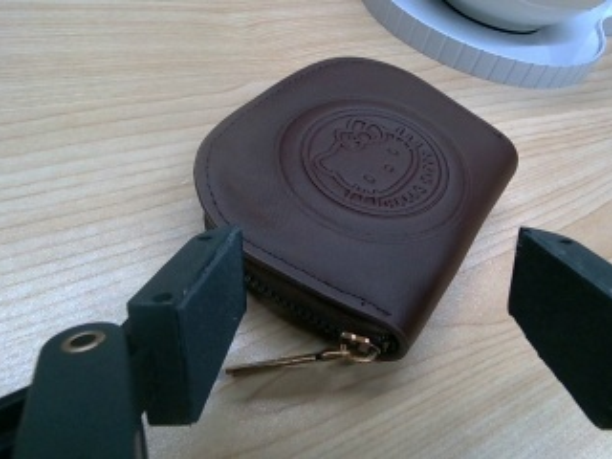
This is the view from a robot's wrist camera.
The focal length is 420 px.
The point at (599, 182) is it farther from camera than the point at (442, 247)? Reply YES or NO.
YES

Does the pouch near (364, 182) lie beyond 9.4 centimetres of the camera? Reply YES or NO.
YES

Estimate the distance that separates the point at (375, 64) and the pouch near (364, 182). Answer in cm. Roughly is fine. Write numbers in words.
seven centimetres

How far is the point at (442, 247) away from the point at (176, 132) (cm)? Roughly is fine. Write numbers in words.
eleven centimetres

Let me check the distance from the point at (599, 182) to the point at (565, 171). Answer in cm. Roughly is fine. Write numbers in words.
two centimetres

